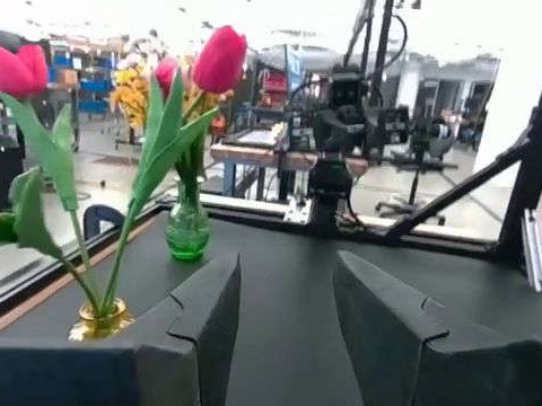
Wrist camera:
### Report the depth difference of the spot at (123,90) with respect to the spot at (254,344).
7.3 centimeters

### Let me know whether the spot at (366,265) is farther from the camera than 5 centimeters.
Yes

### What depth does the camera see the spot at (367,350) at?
8.1 centimeters

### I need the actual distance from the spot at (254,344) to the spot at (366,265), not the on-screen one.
35.9 centimeters

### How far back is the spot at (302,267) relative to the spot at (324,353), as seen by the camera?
20.1 centimeters

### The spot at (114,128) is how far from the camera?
545.1 centimeters

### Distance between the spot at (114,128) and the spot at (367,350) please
599.3 centimeters

